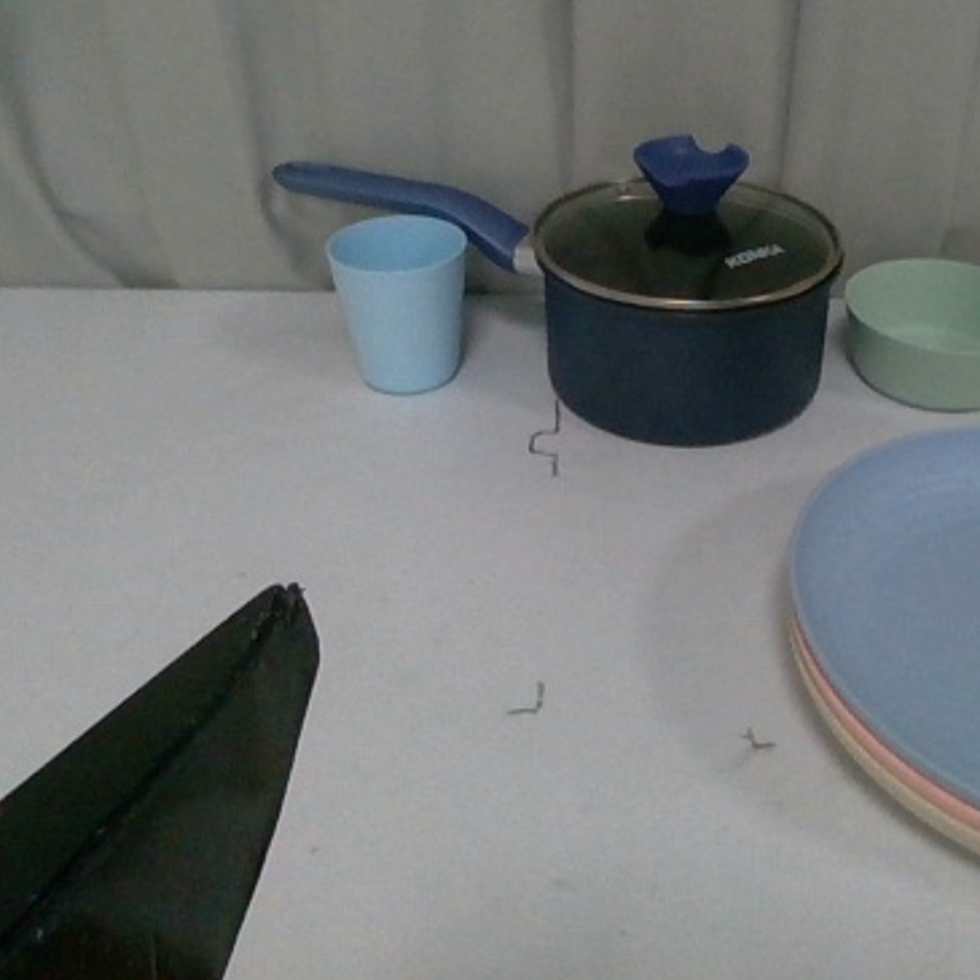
Q: In 3D, how far are the fingertips from the dark pot near (x=694, y=342)? [inches] No need to be exact. Answer in JSON.
A: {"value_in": 17}
